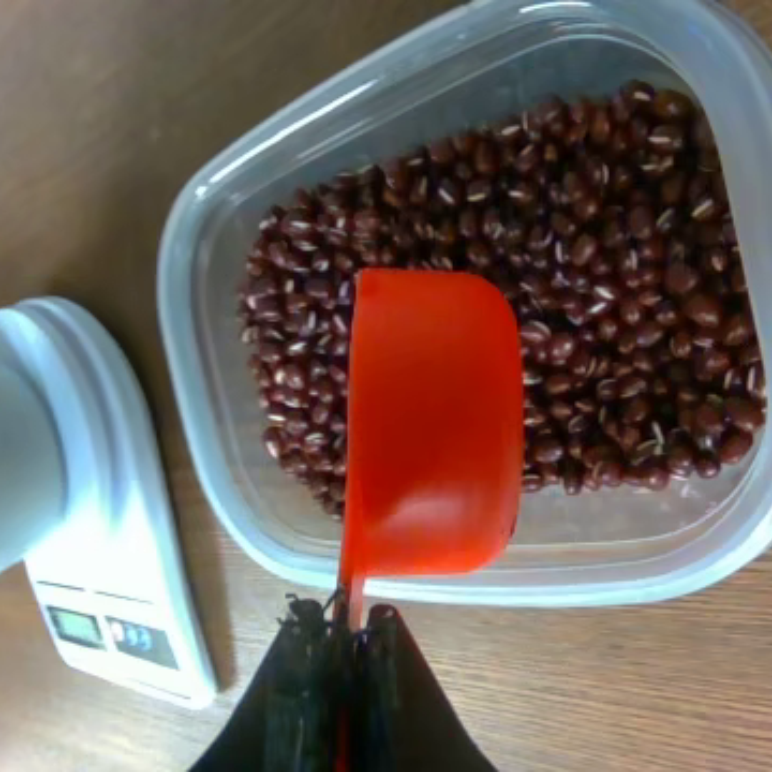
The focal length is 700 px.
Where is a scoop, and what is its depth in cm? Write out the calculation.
Pixel: (436, 374)
Opposite edges: (348, 447), (521, 455)
Span in the image = √((521 - 348)² + (455 - 447)²) = 173 px
True span ≈ 2.6 cm
Distance = focal length × true span / span in the image = 700 × 2.6 / 173 = 10.5 cm
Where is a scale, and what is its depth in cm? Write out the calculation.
Pixel: (108, 571)
Opposite edges: (35, 298), (142, 691)
Span in the image = √((142 - 35)² + (691 - 298)²) = 407 px
True span ≈ 22.1 cm
Distance = focal length × true span / span in the image = 700 × 22.1 / 407 = 38.0 cm
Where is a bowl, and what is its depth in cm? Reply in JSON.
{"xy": [622, 545], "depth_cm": 13.4}
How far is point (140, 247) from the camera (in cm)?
33.8
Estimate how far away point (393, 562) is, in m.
0.105
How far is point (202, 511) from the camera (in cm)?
34.1
